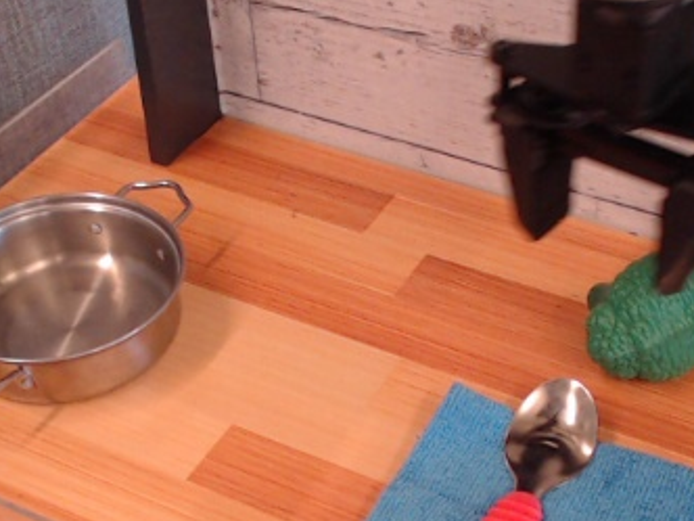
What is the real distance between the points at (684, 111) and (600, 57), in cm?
3.2
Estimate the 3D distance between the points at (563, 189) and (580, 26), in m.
0.084
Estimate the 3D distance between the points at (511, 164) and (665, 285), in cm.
6.8
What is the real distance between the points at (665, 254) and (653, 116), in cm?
4.8
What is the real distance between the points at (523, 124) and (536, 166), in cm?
1.8
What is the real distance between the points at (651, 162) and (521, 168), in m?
0.048
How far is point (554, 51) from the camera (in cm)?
43.0
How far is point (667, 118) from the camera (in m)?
0.400
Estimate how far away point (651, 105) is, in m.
0.400
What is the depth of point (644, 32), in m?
0.379
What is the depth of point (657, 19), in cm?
37.7
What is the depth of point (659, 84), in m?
0.398
